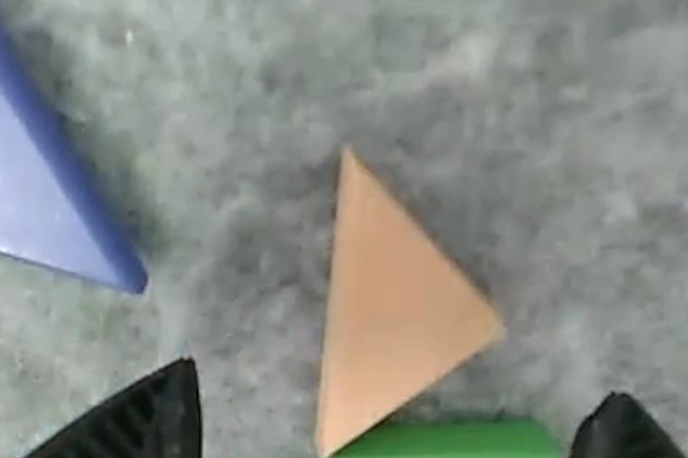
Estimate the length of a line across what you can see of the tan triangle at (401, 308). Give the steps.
True size: about 2.4 cm
Endpoints: (328, 302), (501, 318)
Size in the image = sqrt((501 - 328)^2 + (318 - 302)^2) = 174 px
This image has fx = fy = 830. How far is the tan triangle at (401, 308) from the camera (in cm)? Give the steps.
Distance = focal length * true size / size in the image = 830 * 2.4 / 174 = 11.4 cm
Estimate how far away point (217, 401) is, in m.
0.132
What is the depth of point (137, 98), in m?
0.114
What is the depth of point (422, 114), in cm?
11.4
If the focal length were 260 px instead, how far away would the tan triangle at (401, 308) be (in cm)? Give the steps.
Distance = focal length * true size / size in the image = 260 * 2.4 / 174 = 3.6 cm
